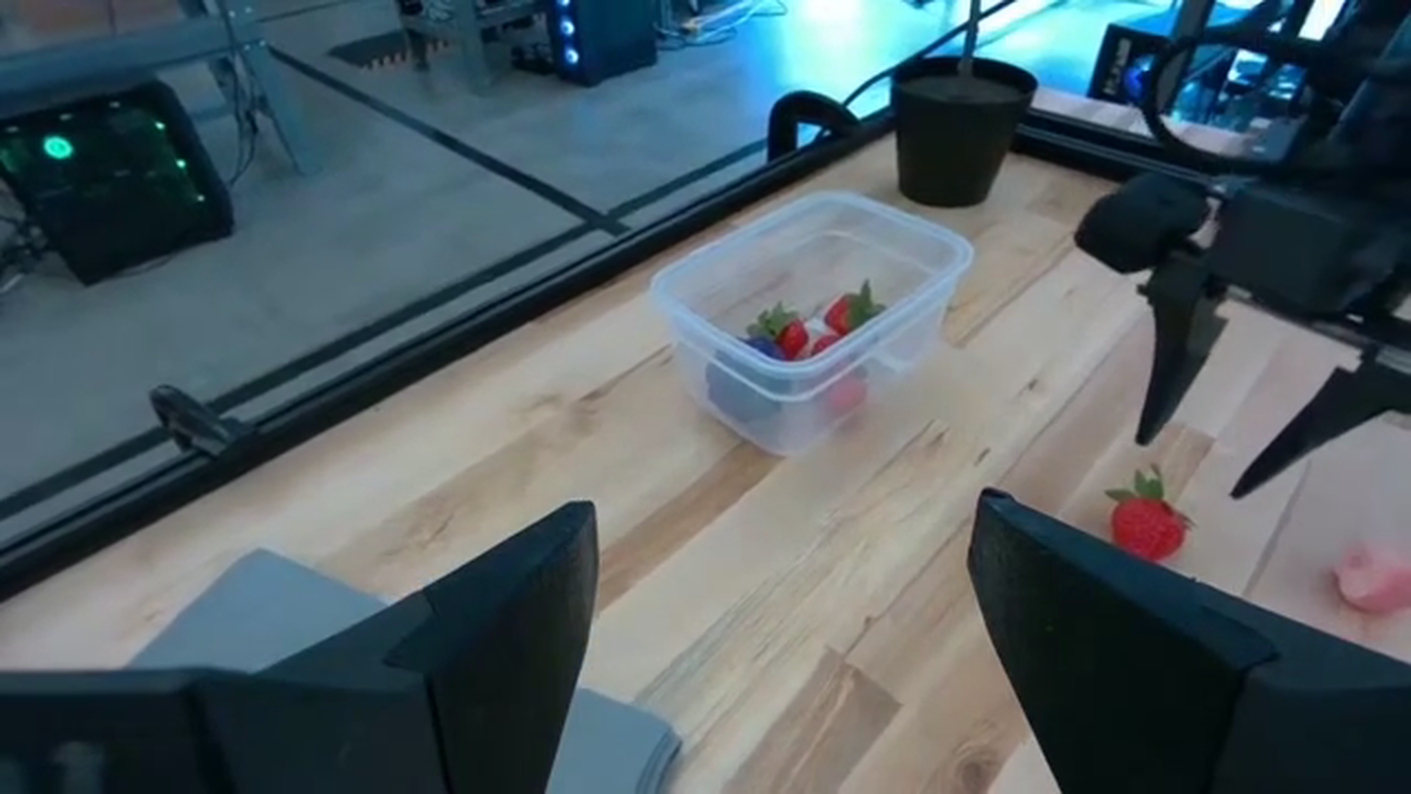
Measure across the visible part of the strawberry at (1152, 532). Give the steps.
Actual size ≈ 3.7 cm
Edges: (1127, 490), (1167, 556)
Size in pixels = √((1167 - 1127)² + (556 - 490)²) = 77 px
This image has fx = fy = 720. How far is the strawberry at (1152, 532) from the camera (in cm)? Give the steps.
Distance from the camera = focal length × actual size / size in pixels = 720 × 3.7 / 77 = 34.6 cm
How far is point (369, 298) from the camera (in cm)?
212.5
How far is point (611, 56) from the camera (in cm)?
346.6
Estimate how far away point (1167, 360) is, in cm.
33.7
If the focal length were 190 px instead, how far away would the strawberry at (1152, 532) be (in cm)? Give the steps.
Distance from the camera = focal length × actual size / size in pixels = 190 × 3.7 / 77 = 9.1 cm
